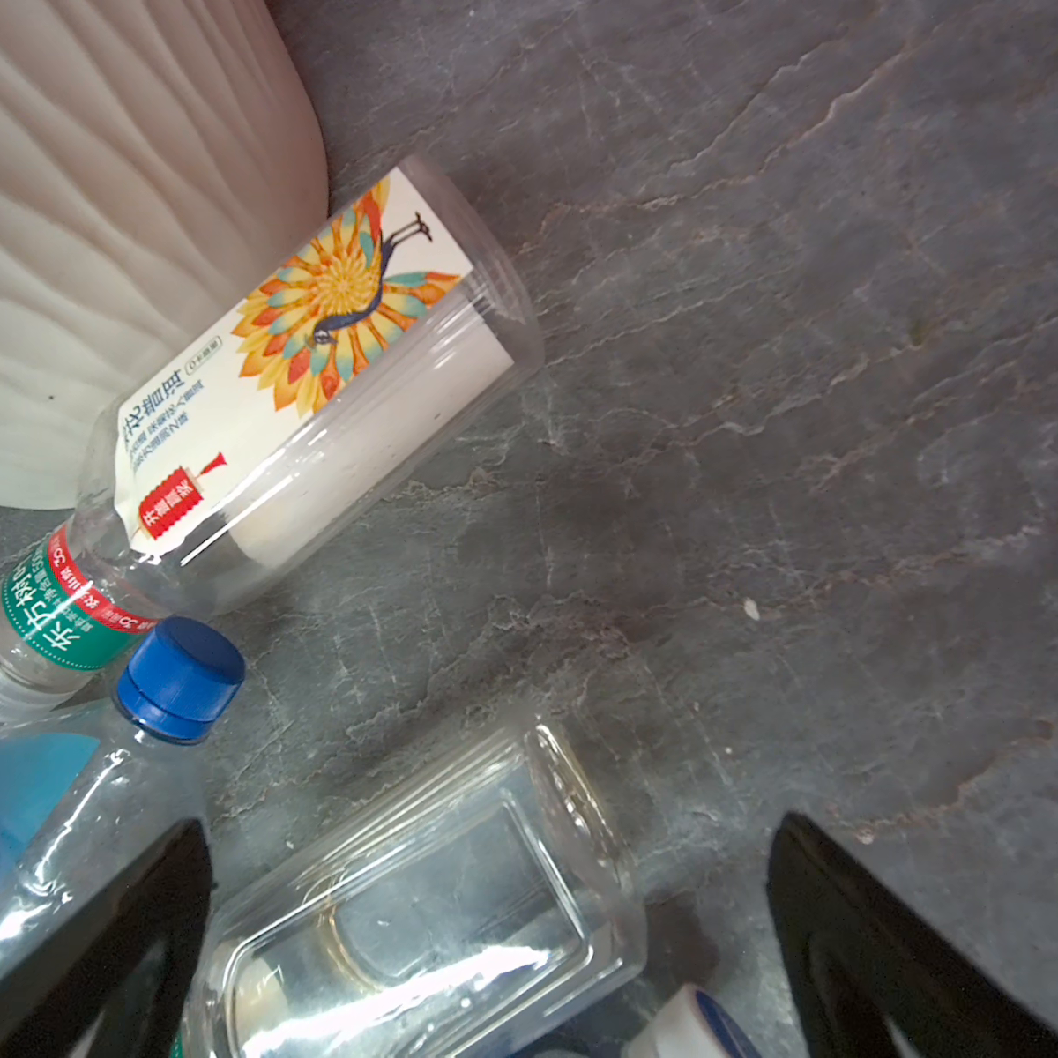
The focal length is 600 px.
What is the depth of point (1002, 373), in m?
0.181
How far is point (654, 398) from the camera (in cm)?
20.0
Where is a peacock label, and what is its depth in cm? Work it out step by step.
Position in the image: (312, 328)
Edges: (114, 505), (440, 219)
Size in pixels = √((440 - 114)² + (505 - 219)²) = 434 px
Actual size ≈ 11.5 cm
Distance from the camera = focal length × actual size / size in pixels = 600 × 11.5 / 434 = 15.9 cm
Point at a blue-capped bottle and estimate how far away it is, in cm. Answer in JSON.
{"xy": [71, 787], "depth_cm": 15.8}
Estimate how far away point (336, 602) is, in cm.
21.0
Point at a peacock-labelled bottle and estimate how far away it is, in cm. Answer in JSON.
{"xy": [383, 336], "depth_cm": 15.1}
